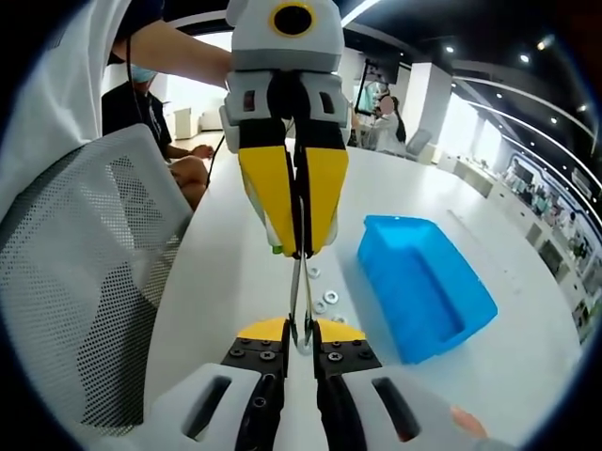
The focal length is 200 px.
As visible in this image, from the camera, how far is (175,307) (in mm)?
147

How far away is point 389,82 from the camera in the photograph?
1293mm

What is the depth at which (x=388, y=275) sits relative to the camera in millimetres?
176

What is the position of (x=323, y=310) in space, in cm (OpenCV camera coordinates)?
(1.9, 7.5, 17.5)

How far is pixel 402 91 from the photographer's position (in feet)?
10.149

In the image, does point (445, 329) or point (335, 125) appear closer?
point (335, 125)

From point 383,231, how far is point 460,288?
0.128 meters

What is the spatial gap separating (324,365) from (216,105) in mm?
4608

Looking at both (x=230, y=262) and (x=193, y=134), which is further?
(x=193, y=134)

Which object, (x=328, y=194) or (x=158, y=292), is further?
(x=158, y=292)

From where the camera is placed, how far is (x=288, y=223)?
0.077 meters

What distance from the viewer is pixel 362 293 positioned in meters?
0.197

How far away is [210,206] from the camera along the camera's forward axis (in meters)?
0.282

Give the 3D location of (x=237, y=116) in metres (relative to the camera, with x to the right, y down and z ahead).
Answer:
(-0.034, -0.060, 0.088)

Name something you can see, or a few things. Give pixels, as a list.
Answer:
- tweezers (295, 290)

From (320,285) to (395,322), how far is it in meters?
0.086

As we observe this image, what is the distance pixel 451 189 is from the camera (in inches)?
23.86

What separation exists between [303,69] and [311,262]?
19.2 centimetres
